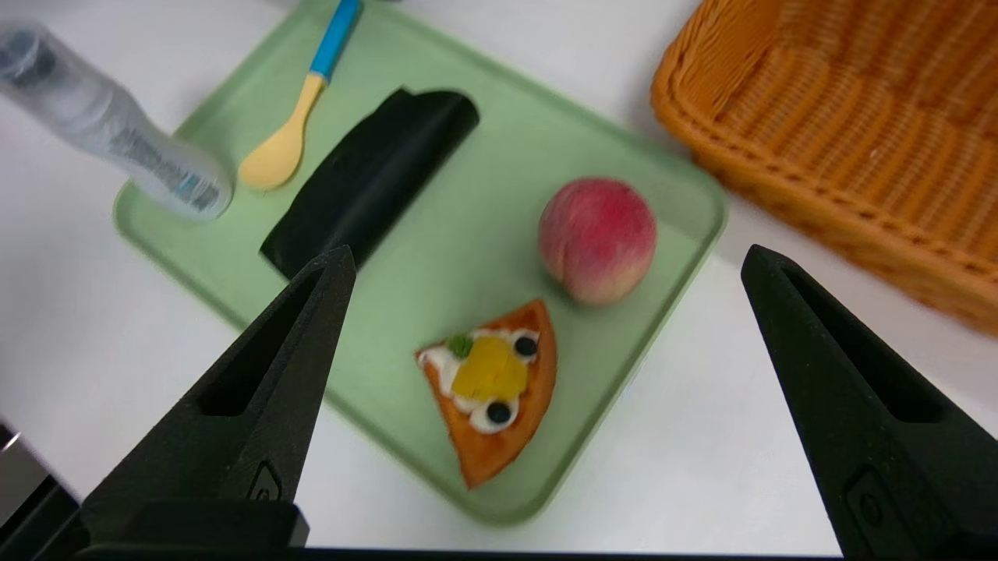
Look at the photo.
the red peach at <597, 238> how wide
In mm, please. Somewhere near 70 mm.
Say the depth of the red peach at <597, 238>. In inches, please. Close to 10.8 in.
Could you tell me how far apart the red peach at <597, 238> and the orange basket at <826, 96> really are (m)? approx 0.223 m
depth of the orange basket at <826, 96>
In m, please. Its depth is about 0.355 m.
